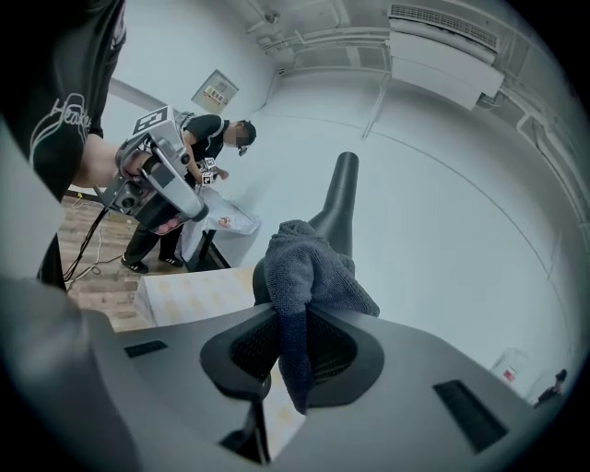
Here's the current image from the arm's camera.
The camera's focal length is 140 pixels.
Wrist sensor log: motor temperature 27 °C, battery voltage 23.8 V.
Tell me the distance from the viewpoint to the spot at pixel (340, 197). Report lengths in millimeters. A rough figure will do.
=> 182 millimeters
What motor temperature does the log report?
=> The motor temperature is 27 °C.
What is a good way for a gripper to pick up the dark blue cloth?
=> Pinch a fold of the fabric firmly and lift it slowly so it doesn't snag.
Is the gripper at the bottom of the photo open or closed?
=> The gripper is closed, with fabric between its fingers.
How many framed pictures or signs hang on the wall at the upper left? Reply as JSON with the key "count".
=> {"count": 1}
